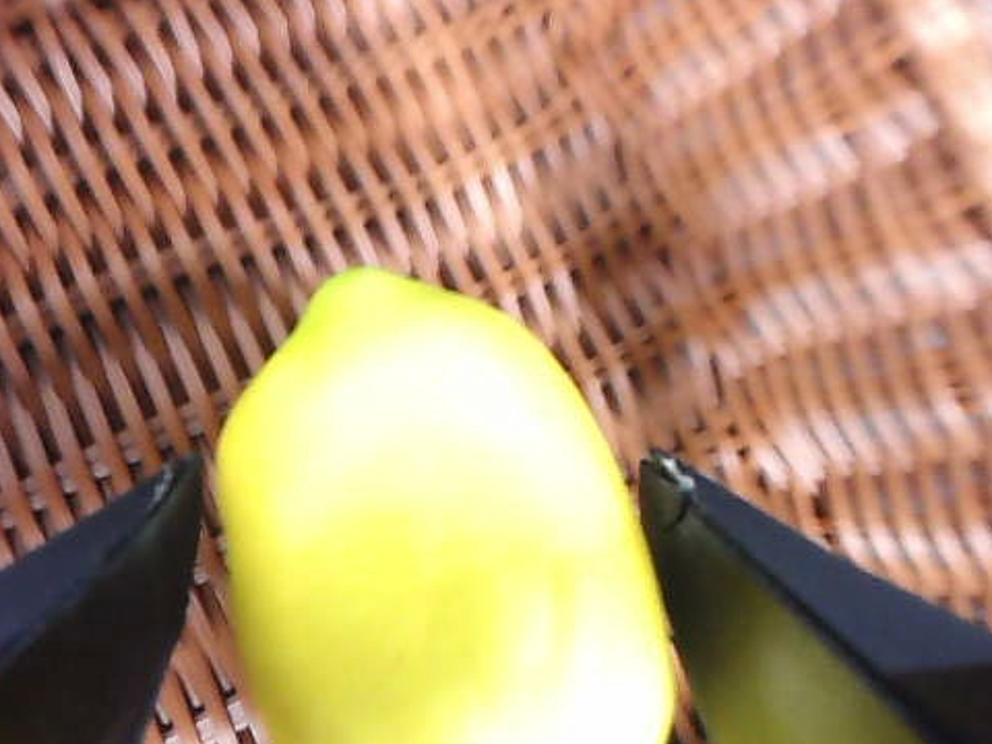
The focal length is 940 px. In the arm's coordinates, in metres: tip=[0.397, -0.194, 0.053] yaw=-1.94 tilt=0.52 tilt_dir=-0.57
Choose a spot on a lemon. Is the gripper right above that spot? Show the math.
Lemon: at (441, 552)
Spot straight below the gripper: (424, 484)
Gap right in the image ≈ -0.002 m
Gap up in the image ≈ -0.006 m
Image right, in the arm's axes = (cos(yaw), sin(yaw)) = (cos(-1.94), sin(-1.94)) = (-0.361, -0.933)
Image up, in the arm's axes = (-sin(yaw), cos(yaw)) = (0.933, -0.361)
Move = gap right * image right + gap up * image up = -0.002 * (-0.361, -0.933) + (-0.006) * (0.933, -0.361) = (-0.005, 0.004) m
Goal = tip + move = (0.397, -0.194) + (-0.005, 0.004) = (0.392, -0.190) m
Distance to move = sqrt((-0.005)^2 + 0.004^2) = 0.006 m
Lined up (within 0.02 m)? 0.006 < 0.02, so yes
